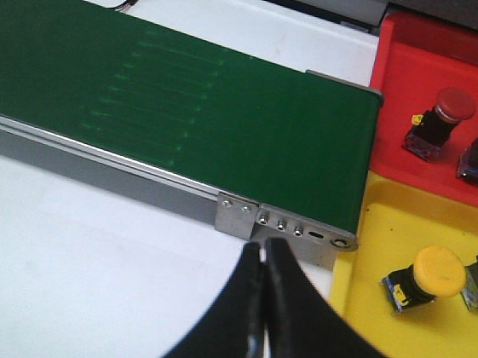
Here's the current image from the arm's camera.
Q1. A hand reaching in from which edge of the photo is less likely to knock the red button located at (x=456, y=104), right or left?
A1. left

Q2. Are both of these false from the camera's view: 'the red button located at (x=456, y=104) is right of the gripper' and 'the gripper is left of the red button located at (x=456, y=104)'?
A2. no

